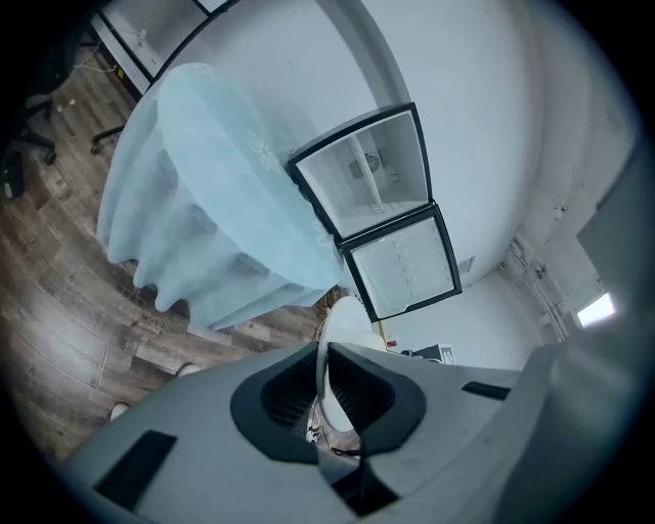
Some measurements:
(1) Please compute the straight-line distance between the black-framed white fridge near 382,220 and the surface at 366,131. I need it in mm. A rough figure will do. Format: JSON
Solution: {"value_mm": 392}
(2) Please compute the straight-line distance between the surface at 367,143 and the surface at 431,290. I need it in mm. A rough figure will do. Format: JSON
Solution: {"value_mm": 699}
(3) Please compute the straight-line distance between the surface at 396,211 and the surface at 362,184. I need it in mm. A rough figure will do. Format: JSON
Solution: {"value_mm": 226}
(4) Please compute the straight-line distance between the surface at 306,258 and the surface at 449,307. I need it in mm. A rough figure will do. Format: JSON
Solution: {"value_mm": 3069}
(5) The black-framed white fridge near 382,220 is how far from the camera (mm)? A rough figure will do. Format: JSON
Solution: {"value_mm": 627}
